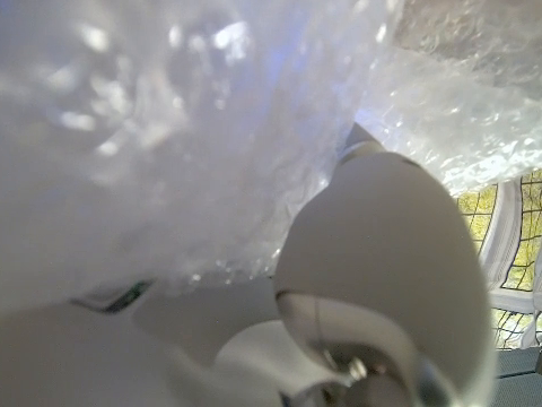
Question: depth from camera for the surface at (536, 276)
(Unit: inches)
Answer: 28.4 inches

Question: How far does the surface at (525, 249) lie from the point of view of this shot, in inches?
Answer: 26.9 inches

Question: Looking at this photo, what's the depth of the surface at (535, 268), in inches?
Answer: 28.1 inches

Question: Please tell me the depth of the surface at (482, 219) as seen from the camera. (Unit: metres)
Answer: 0.618 metres

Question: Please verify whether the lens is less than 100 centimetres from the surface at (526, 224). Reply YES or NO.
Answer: YES

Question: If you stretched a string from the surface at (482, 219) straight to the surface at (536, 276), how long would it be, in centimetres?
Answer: 32.5 centimetres

